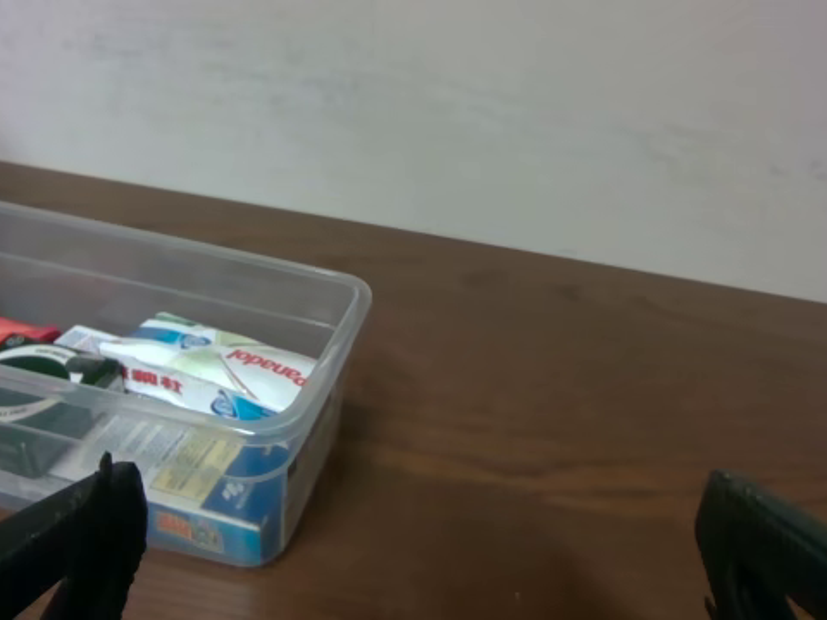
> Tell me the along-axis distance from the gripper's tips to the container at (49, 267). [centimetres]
Approximately 25.2 centimetres
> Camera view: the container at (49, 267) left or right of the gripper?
Left
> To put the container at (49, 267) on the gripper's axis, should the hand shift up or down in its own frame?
Down
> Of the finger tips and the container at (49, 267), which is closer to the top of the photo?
The container at (49, 267)
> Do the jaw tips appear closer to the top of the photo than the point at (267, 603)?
Yes
